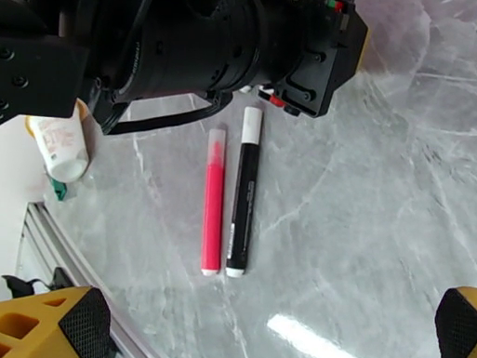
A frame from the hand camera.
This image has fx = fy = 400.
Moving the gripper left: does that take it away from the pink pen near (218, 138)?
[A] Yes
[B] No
B

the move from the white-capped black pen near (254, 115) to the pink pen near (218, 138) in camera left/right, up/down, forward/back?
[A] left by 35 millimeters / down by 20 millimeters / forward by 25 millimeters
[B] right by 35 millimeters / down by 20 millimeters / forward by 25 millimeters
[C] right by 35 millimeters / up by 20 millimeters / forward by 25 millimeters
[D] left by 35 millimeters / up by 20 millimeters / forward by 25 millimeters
A

